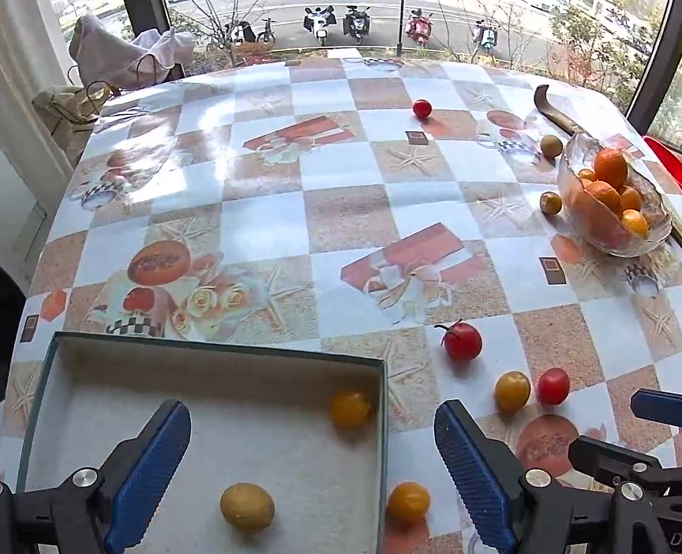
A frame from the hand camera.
How much distance separates the camera from the spot at (606, 352), in centimeters?
about 21.1 centimetres
Between the spot at (595, 160) and the spot at (555, 431), what's the distance, in centimeters?
about 25.6 centimetres
Depth to the spot at (605, 199), please. Give it in centimeters.
about 22.1 centimetres
